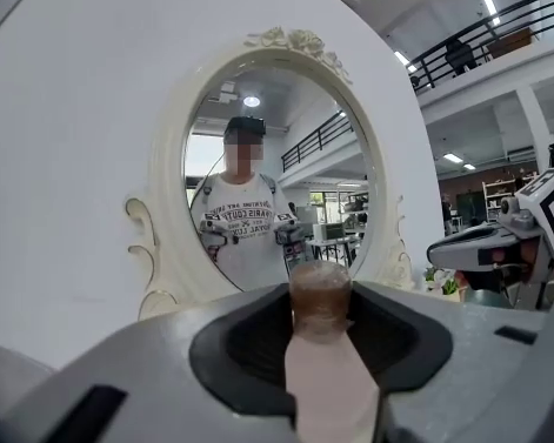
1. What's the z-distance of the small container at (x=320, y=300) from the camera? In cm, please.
8.6 cm
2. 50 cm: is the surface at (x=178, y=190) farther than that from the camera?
no
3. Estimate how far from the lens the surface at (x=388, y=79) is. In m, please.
0.520 m
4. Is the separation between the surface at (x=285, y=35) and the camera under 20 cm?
no
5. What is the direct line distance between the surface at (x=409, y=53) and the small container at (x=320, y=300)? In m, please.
6.403 m
